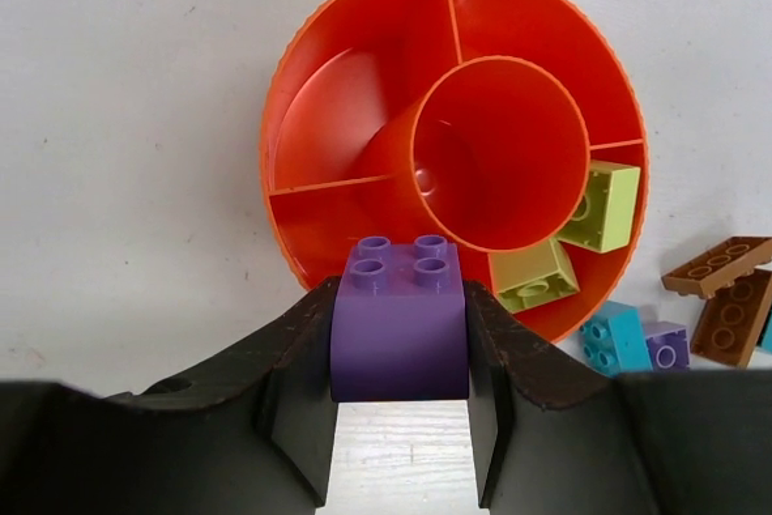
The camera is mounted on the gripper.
Only counting the approach direction, the brown brick located at (712, 271) is forward of the fingertip plane by 9.1 centimetres.
Measured sideways from the fingers, the position of the brown brick located at (712, 271) is 17.9 centimetres right.
The Euclidean distance from the gripper fingertips to the purple brick located at (399, 331) is 3.1 centimetres.
